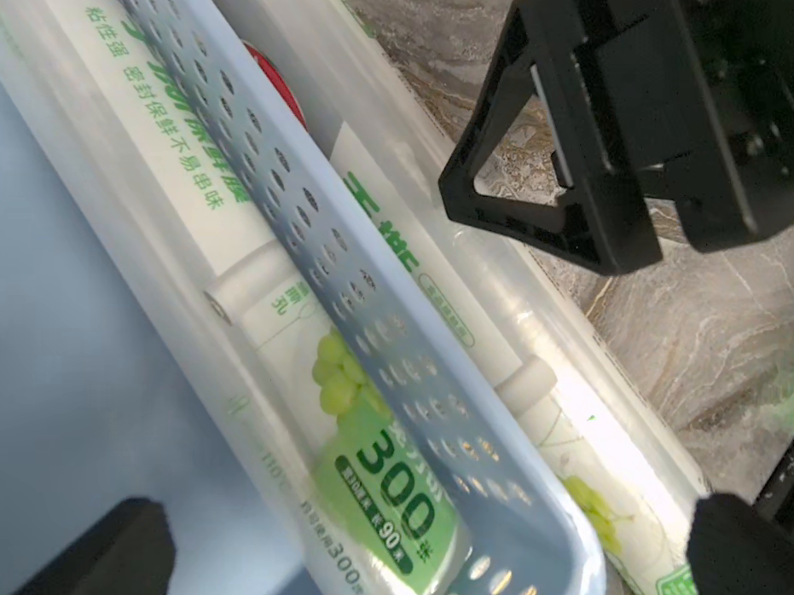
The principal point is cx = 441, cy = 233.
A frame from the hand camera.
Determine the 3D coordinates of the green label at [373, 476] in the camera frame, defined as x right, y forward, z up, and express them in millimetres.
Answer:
-19, 178, -77
